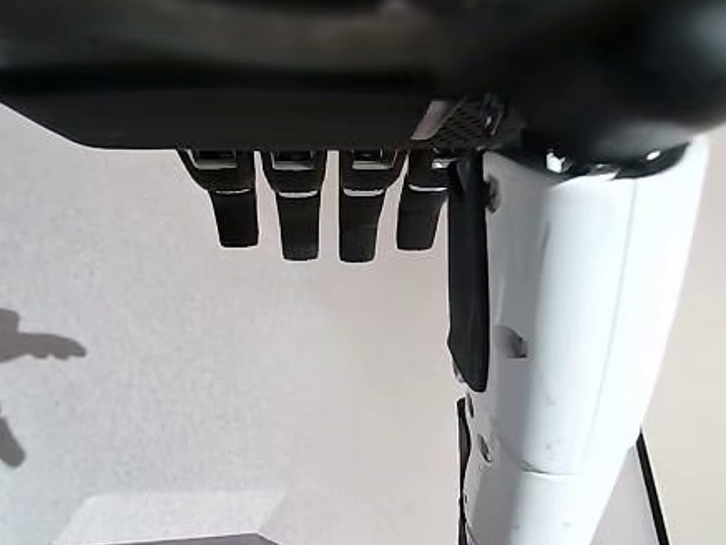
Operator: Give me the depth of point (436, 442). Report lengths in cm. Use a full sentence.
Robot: Looking through the camera, point (436, 442) is about 105.2 cm away.
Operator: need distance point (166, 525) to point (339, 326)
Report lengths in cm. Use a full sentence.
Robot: Point (339, 326) lies at a distance from point (166, 525) of about 42.9 cm.
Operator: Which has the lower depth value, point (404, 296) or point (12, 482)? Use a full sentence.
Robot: Comparing point (404, 296) with point (12, 482), the nearer to the camera is point (12, 482).
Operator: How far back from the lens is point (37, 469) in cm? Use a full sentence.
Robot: The z-distance from the camera to point (37, 469) is 57.8 cm.
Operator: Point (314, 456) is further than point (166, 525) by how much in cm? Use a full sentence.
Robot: Along the optical axis, point (314, 456) is offset behind point (166, 525) by 19.0 cm.
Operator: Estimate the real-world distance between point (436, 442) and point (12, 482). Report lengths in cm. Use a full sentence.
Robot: The 3D distance between point (436, 442) and point (12, 482) comes to 72.4 cm.
